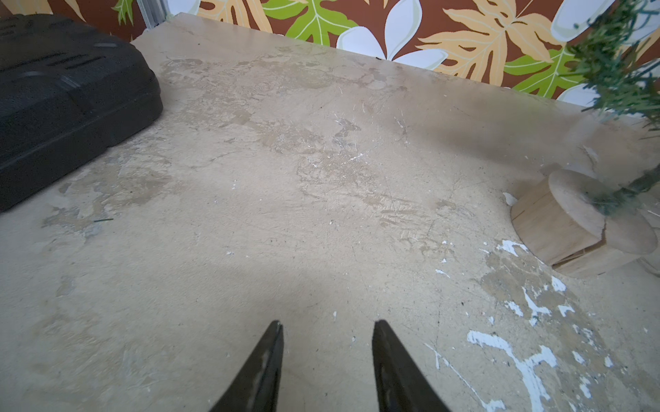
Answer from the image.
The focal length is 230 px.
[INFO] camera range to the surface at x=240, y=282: 177 mm
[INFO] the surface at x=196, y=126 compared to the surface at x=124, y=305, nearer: The surface at x=124, y=305
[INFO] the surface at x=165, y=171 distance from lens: 226 mm
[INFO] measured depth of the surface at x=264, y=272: 184 mm
